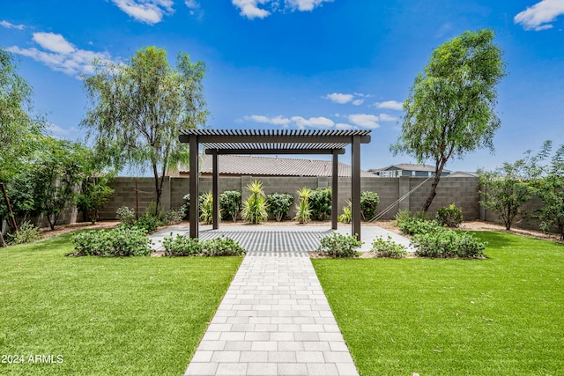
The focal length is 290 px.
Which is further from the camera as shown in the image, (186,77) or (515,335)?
(186,77)

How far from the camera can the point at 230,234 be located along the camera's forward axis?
337 inches

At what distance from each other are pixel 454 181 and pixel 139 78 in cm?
1205

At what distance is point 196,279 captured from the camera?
430cm

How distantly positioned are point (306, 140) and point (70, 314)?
17.6 ft

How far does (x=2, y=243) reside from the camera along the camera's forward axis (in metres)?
6.76

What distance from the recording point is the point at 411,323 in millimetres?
2883

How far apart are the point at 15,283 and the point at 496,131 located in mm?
12995

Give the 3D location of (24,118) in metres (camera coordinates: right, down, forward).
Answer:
(-5.49, -1.48, 6.17)

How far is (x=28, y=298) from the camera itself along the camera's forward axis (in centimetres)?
356

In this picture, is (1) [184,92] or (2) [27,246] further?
(1) [184,92]

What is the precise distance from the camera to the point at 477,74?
9.27m

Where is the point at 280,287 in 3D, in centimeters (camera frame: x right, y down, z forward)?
(-2, 140, 406)

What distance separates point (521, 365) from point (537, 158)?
8497 mm

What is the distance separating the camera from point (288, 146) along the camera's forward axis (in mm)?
8859

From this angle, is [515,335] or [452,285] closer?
[515,335]

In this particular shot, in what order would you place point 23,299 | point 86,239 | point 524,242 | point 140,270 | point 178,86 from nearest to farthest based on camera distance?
point 23,299, point 140,270, point 86,239, point 524,242, point 178,86

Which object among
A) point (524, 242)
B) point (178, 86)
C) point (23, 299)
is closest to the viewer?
point (23, 299)

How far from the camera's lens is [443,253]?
19.1 ft

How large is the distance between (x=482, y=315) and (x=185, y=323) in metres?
3.11

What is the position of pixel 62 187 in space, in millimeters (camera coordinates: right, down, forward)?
(-6959, -28, 9164)

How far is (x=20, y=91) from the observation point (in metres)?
5.97

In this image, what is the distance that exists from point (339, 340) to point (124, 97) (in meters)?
9.93
